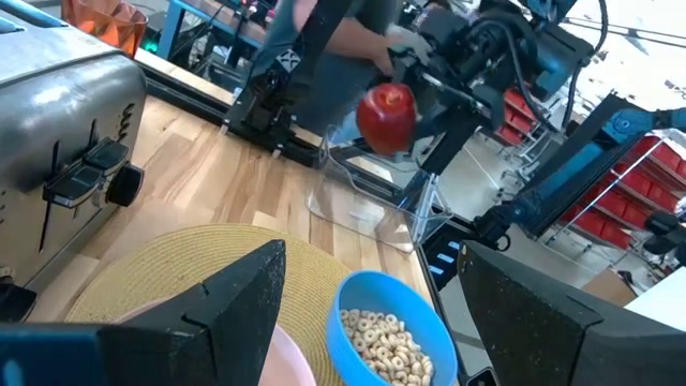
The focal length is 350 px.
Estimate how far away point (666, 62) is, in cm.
410.4
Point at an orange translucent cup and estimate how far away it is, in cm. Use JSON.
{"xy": [108, 19], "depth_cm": 43.6}
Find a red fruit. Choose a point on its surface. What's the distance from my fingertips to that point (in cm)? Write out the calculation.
Where the fingertips would meet: pixel (377, 256), depth ≈ 11.0 cm
Red fruit: pixel (387, 114), depth ≈ 39.6 cm
Forward = object depth - fingertip depth = 39.6 - 11.0 = 28.6 cm
Right of the fingertips ≈ 3.8 cm
Down from the fingertips ≈ -11.2 cm
Distance = √(forward² + right² + down²) = √(28.6² + 3.8² + (-11.2)²) = 30.9 cm
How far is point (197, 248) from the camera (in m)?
0.412
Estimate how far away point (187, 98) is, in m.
0.669
